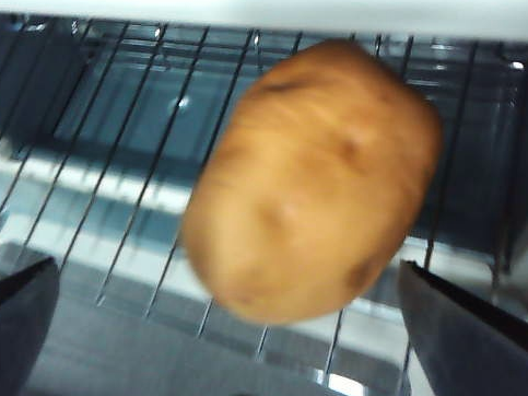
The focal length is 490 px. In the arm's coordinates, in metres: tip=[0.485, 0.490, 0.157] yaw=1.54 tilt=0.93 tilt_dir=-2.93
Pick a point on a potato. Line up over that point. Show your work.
Potato: at (313, 182)
Where the gripper would land: (236, 270)
Offset right in the image ≈ 0.025 m
Offset up in the image ≈ 0.014 m
Image right, in the arm's axes = (cos(yaw), sin(yaw)) = (cos(1.54), sin(1.54)) = (0.031, 1.000)
Image up, in the arm's axes = (-sin(yaw), cos(yaw)) = (-1.000, 0.031)
Move = offset right × image right + offset up × image up = 0.025 × (0.031, 1.000) + 0.014 × (-1.000, 0.031) = (-0.013, 0.025) m
Goal = tip + move = (0.485, 0.490) + (-0.013, 0.025) = (0.472, 0.515) m
Distance to move = √((-0.013)² + 0.025²) = 0.028 m
Already lined up (within 0.02 m)? 0.028 ≥ 0.02, so no
